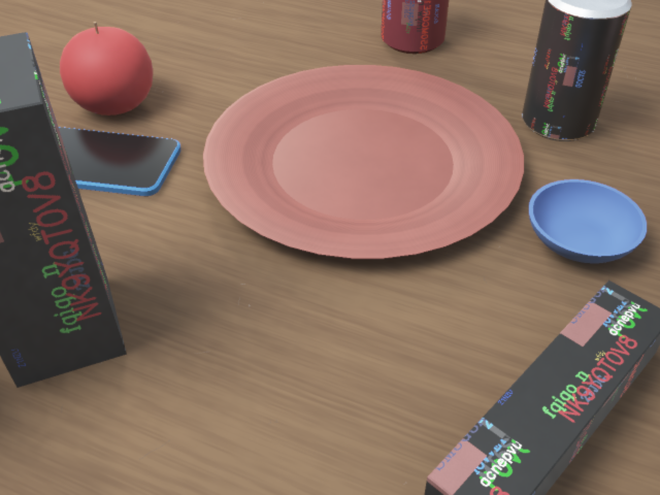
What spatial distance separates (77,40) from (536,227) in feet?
1.360

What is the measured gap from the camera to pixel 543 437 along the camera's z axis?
38.1 centimetres

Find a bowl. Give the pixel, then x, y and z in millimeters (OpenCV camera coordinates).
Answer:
(587, 221), at (198, -20, 553)

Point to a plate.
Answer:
[363,161]

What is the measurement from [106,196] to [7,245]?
208 mm

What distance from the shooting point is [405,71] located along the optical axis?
0.687 m

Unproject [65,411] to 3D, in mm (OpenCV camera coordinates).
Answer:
(-160, 99, 441)

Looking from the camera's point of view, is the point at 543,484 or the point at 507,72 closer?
the point at 543,484

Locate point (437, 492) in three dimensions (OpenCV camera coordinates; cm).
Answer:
(5.5, 12.5, 36.7)

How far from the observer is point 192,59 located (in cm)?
74.1

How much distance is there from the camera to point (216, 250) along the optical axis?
0.540 metres

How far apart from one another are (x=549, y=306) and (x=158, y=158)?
0.336m

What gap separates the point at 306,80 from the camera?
681 mm

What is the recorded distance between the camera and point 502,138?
0.612m

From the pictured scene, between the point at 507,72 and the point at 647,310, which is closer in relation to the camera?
the point at 647,310

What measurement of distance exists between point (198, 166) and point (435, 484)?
1.157 feet

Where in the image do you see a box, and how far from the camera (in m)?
[8,205], 0.367 m

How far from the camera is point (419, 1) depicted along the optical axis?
2.296ft

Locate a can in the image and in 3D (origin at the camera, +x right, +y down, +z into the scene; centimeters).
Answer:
(572, 66), at (19.6, -14.6, 58.0)

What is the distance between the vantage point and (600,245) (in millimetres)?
533
